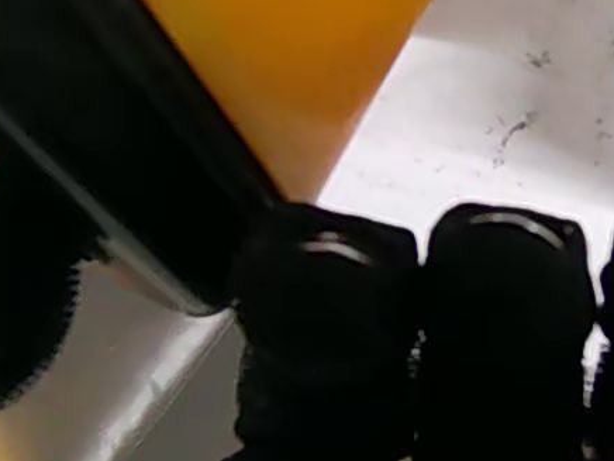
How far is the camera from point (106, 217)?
0.324 feet

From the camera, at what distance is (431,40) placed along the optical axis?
15.7cm

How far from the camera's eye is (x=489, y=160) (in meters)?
0.19

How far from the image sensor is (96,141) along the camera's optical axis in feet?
0.30

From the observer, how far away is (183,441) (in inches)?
16.98

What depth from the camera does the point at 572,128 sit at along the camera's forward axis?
0.507 ft

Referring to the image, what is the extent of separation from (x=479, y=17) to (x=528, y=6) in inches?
0.47

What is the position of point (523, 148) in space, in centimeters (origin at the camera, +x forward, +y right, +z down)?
(17.2, 5.0, -1.9)

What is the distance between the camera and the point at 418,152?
20.3 centimetres

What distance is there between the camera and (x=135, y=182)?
0.10 meters

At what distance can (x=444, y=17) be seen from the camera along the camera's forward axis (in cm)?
14.8

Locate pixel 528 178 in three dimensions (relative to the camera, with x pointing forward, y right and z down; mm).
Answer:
(182, 55, -13)

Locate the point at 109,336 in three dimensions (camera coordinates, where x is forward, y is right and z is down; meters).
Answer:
(0.496, -0.116, 0.064)
